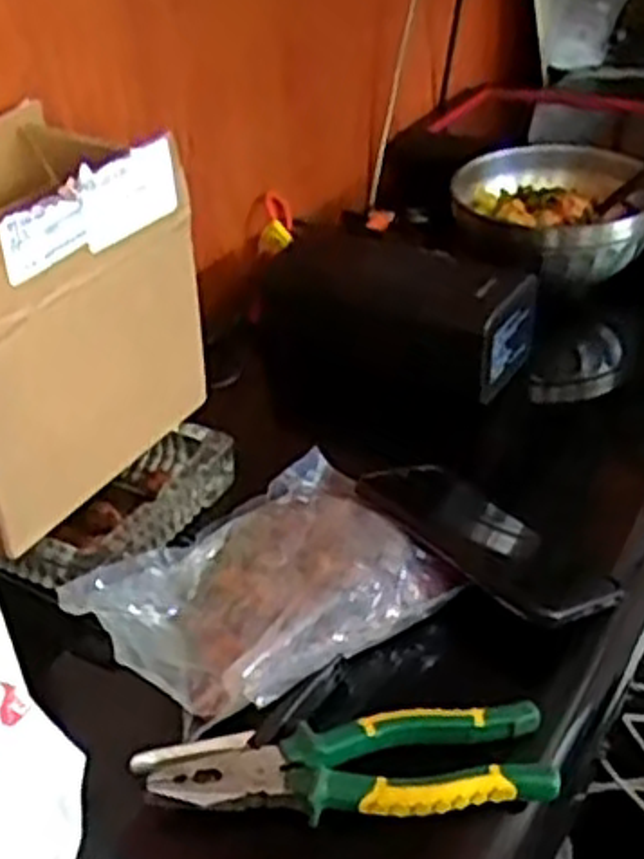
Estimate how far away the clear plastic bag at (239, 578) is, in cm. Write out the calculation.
Opposite edges: (118, 665), (388, 519)
Real size parallel to the image plane ≈ 17.3 cm
Size in pixels = √((388 - 118)² + (665 - 519)²) = 307 px
Focal length ≈ 1060 px
Distance = focal length × real size / size in pixels = 1060 × 17.3 / 307 = 59.7 cm
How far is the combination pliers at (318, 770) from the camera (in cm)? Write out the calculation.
Opposite edges: (128, 767), (541, 717)
Real size parallel to the image plane ≈ 20.3 cm
Size in pixels = √((541 - 128)² + (767 - 717)²) = 416 px
Distance = focal length × real size / size in pixels = 1060 × 20.3 / 416 = 51.7 cm
